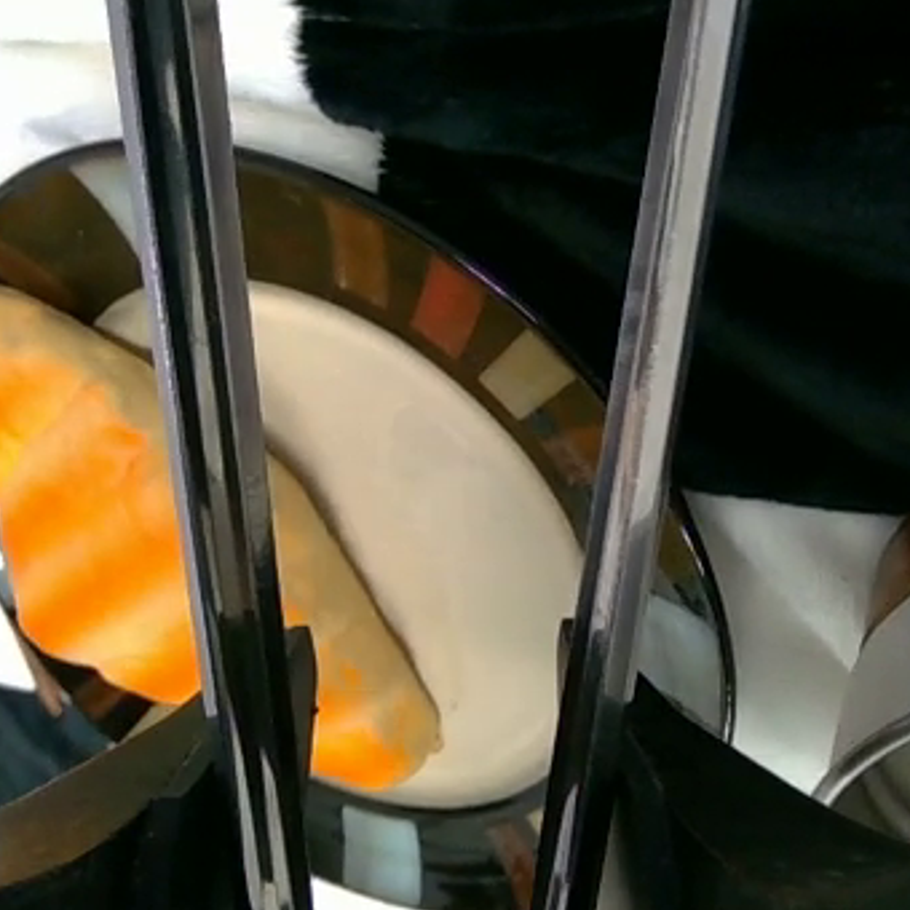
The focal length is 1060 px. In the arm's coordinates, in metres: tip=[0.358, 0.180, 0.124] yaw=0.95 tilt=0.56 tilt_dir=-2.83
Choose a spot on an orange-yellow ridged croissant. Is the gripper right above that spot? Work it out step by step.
Orange-yellow ridged croissant: at (54, 405)
Where the gripper would land: (597, 446)
Offset right in the image ≈ -0.120 m
Offset up in the image ≈ -0.007 m (measured parallel to the ground, though from here the point appears above the landing spot)
Image right, in the arm's axes = (cos(yaw), sin(yaw)) = (cos(0.95), sin(0.95)) = (0.582, 0.813)
Image up, in the arm's axes = (-sin(yaw), cos(yaw)) = (-0.813, 0.582)
Move = offset right × image right + offset up × image up = -0.120 × (0.582, 0.813) + (-0.007) × (-0.813, 0.582) = (-0.064, -0.102) m
New position = tip + move = (0.358, 0.180) + (-0.064, -0.102) = (0.294, 0.078) m
Distance to move = √((-0.064)² + (-0.102)²) = 0.120 m
Lined up (within 0.02 m)? 0.120 ≥ 0.02, so no
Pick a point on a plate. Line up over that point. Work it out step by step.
Plate: at (442, 429)
Where the gripper would land: (597, 446)
Offset right in the image ≈ -0.039 m
Offset up in the image ≈ -0.009 m
Image right, in the arm's axes = (cos(yaw), sin(yaw)) = (cos(0.95), sin(0.95)) = (0.582, 0.813)
Image up, in the arm's axes = (-sin(yaw), cos(yaw)) = (-0.813, 0.582)
Move = offset right × image right + offset up × image up = -0.039 × (0.582, 0.813) + (-0.009) × (-0.813, 0.582) = (-0.015, -0.037) m
New position = tip + move = (0.358, 0.180) + (-0.015, -0.037) = (0.343, 0.143) m
Distance to move = √((-0.015)² + (-0.037)²) = 0.040 m
Lined up already (within 0.02 m)? 0.040 ≥ 0.02, so no
